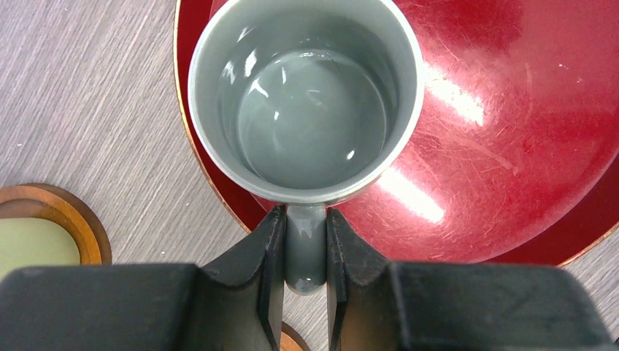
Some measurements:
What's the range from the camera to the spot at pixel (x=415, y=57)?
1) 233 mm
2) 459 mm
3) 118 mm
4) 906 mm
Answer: 3
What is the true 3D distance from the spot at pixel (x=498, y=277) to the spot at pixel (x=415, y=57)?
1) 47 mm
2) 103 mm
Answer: 2
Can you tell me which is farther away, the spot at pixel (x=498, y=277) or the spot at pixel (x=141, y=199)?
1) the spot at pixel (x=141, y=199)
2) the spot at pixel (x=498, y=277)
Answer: 1
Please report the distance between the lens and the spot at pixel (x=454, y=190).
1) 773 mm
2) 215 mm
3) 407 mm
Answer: 2
